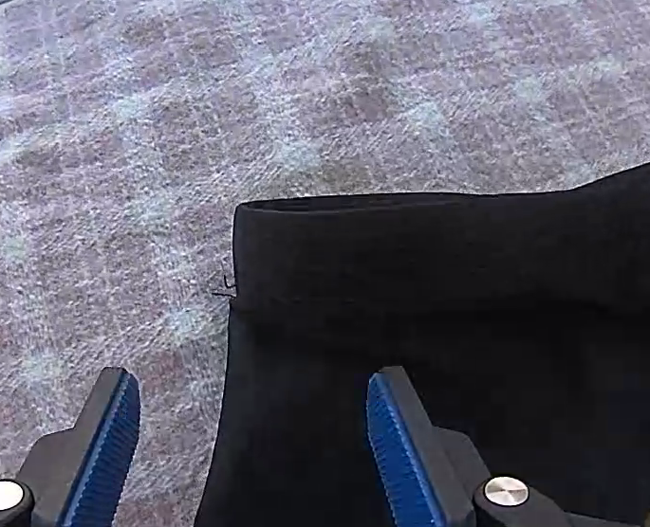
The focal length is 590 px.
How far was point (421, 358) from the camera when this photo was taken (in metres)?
0.161

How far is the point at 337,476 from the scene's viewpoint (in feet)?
0.484

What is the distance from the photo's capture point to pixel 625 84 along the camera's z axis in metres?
0.207

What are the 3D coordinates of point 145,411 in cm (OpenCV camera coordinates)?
(-4.9, 4.2, 15.4)

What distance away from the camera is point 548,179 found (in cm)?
18.8

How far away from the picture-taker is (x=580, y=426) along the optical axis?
0.159m

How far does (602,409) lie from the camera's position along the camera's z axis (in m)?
0.161

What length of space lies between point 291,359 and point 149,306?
0.044 m

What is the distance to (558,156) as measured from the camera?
0.192 m

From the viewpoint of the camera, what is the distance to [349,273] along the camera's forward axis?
157mm

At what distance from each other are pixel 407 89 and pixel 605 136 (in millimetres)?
79

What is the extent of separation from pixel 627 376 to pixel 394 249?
88 millimetres

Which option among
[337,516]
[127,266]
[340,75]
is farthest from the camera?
[340,75]

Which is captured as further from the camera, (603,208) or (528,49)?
(528,49)

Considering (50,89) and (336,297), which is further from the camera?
(50,89)

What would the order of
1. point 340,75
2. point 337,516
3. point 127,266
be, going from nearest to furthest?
1. point 337,516
2. point 127,266
3. point 340,75

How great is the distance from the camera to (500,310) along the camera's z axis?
0.535 feet

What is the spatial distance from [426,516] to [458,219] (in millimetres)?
91

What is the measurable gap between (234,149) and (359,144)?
0.131ft

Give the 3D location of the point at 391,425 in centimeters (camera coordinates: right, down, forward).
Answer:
(1.2, 2.9, 10.3)

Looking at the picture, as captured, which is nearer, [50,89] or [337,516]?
[337,516]

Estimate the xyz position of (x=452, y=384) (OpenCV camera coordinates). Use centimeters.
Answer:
(3.6, 3.4, 16.0)

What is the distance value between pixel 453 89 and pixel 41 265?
0.492 feet
